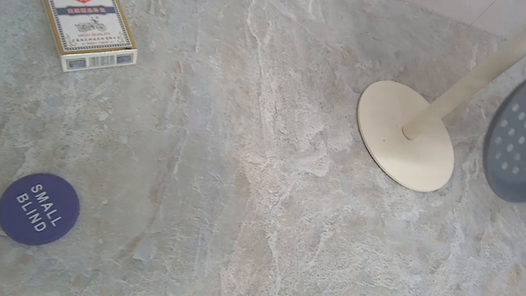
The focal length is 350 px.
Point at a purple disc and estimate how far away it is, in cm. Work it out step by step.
Pixel: (39, 202)
Edge pixels: (38, 173), (38, 244)
Size in the image = 244 - 173 = 71 px
Physical size ≈ 4.7 cm
Depth = focal length * physical size / size in the image = 350 * 4.7 / 71 = 23.2 cm
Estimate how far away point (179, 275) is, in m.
0.260
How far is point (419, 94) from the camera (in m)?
0.463
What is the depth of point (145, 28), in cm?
33.7
